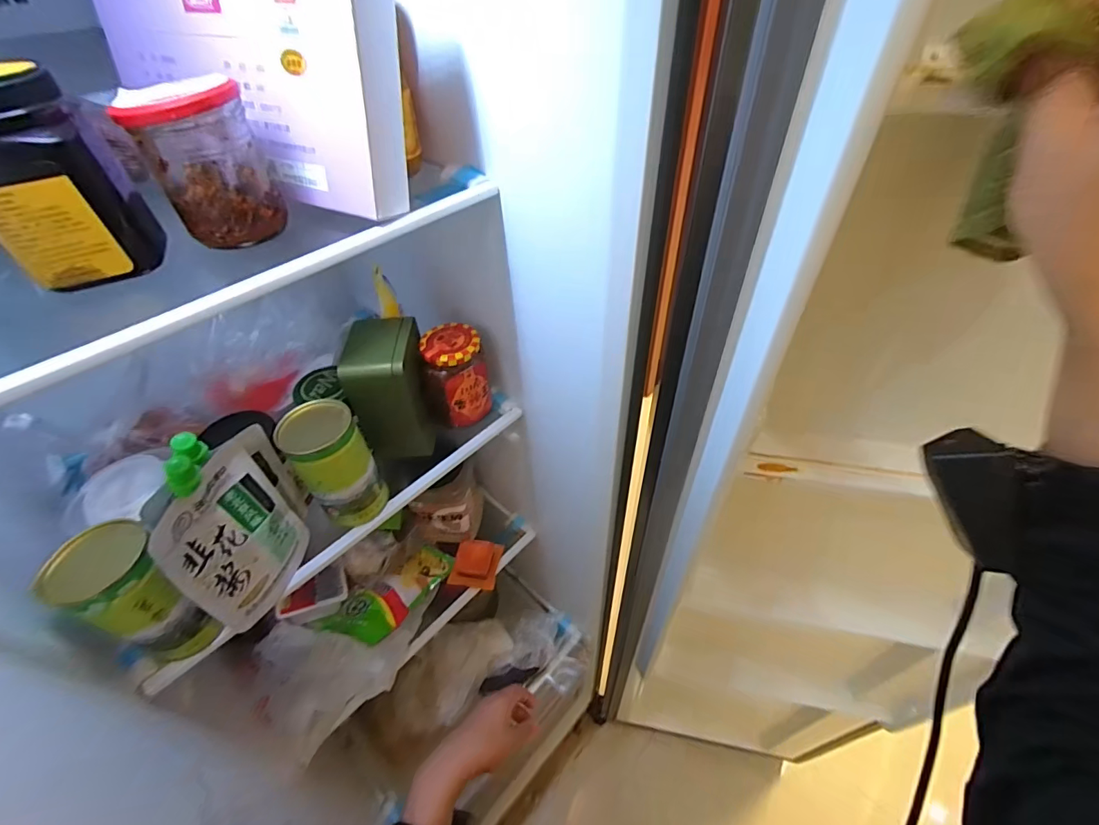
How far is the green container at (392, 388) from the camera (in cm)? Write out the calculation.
Opposite edges: (372, 317), (396, 461)
Real span ~ 15.8 cm
Span in pixels = sqrt((396 - 372)**2 + (461 - 317)**2) = 146 px
Focal length ~ 470 px
Depth = focal length * real span / span in pixels = 470 * 15.8 / 146 = 50.9 cm
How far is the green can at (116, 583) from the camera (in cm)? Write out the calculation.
Opposite edges: (80, 532), (180, 659)
Real span ~ 13.0 cm
Span in pixels = sqrt((180 - 80)**2 + (659 - 532)**2) = 162 px
Depth = focal length * real span / span in pixels = 470 * 13.0 / 162 = 37.7 cm
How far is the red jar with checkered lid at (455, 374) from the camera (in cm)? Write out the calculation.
Opposite edges: (446, 323), (466, 427)
Real span ~ 12.2 cm
Span in pixels = sqrt((466 - 446)**2 + (427 - 323)**2) = 106 px
Depth = focal length * real span / span in pixels = 470 * 12.2 / 106 = 54.1 cm
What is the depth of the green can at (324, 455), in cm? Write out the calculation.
Opposite edges: (298, 405), (372, 520)
Real span ~ 13.3 cm
Span in pixels = sqrt((372 - 298)**2 + (520 - 405)**2) = 137 px
Depth = focal length * real span / span in pixels = 470 * 13.3 / 137 = 45.6 cm
